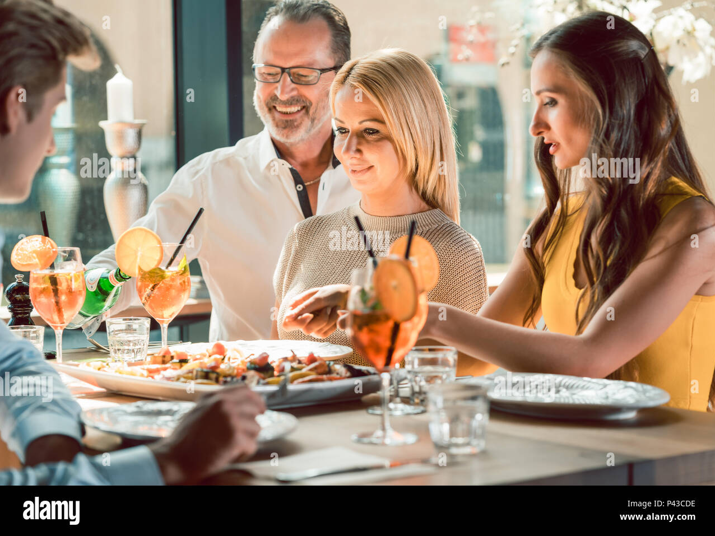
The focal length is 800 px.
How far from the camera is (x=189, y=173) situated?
3.05 meters

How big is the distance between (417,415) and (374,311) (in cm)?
26

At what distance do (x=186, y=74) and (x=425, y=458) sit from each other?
3563 mm

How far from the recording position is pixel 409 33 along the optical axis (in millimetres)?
4640

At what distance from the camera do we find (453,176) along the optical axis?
2441 mm

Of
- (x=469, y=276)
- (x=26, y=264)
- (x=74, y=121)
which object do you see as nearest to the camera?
(x=26, y=264)

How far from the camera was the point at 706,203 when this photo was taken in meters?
1.70

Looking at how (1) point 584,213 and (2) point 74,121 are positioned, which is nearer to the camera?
(1) point 584,213

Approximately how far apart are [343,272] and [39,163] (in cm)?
117

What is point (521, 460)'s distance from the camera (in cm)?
96

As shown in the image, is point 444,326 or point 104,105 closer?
point 444,326

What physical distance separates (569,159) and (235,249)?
4.78 ft

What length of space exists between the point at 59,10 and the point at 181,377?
630 mm

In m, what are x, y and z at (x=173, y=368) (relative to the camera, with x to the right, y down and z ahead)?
(-0.34, 0.19, 1.48)

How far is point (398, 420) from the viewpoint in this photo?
1.22m

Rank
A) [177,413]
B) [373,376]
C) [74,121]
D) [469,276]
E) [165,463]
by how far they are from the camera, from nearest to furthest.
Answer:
[165,463], [177,413], [373,376], [469,276], [74,121]

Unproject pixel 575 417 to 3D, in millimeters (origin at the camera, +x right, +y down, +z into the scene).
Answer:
(320, 220, 1168)

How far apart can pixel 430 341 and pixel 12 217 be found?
2655 millimetres

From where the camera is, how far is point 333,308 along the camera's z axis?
5.26 ft

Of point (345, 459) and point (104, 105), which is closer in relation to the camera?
point (345, 459)

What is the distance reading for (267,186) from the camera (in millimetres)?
3003

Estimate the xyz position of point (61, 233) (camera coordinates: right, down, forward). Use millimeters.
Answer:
(-1506, -177, 4050)

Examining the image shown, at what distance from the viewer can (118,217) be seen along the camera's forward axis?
343cm
